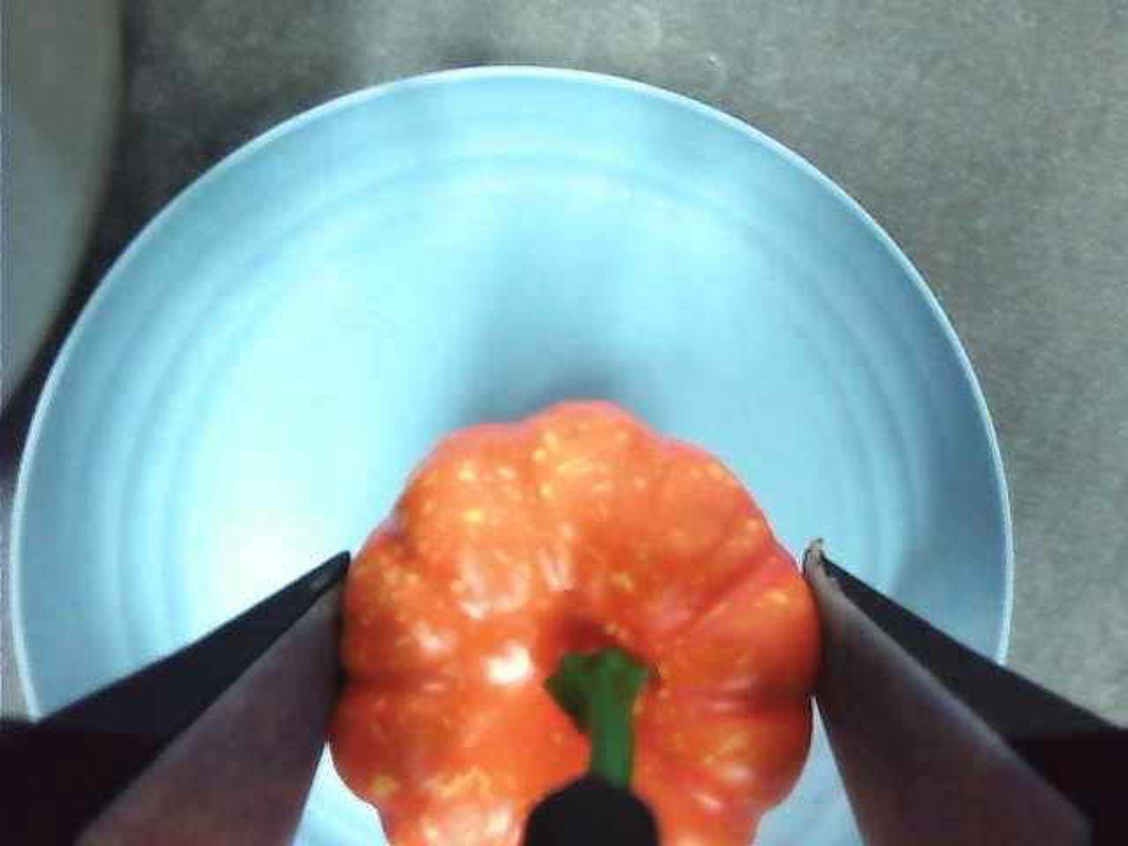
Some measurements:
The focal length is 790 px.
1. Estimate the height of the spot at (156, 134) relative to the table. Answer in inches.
0.0 inches
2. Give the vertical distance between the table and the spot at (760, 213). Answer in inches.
0.7 inches
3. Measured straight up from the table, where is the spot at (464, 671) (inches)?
3.3 inches
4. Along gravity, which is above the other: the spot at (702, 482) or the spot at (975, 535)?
the spot at (702, 482)
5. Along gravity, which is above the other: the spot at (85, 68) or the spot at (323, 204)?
the spot at (85, 68)
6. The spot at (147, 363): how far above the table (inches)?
0.7 inches
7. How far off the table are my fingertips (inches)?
2.1 inches
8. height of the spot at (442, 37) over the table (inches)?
0.0 inches
